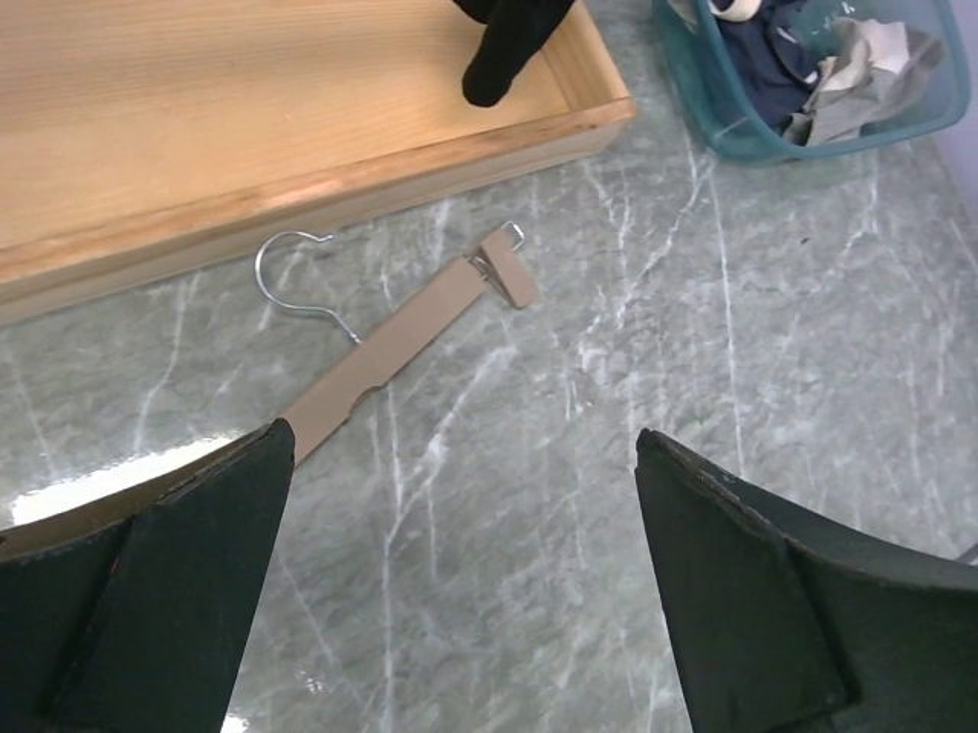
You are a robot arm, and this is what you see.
**Question:** Need to know: does aligning with the wooden tray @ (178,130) require a leftward move of the jaws?
**Answer:** Yes

**Question:** How far ahead of the fingertips, along the approach axis, is the wooden tray? Answer in m. A rough figure will do. Leave out the unit.
**Answer:** 0.26

